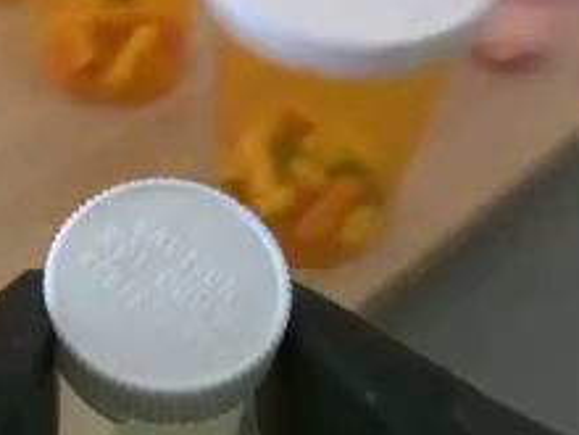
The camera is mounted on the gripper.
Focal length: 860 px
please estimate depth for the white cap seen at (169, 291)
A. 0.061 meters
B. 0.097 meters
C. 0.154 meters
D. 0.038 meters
B
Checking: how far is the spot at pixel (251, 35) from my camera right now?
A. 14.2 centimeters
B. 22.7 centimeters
A
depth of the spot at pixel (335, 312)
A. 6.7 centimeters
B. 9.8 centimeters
B
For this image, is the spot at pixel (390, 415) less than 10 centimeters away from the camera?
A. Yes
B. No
A
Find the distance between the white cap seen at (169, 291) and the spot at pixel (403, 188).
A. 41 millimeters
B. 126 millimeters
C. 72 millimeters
B
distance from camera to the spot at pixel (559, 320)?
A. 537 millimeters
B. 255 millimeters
B
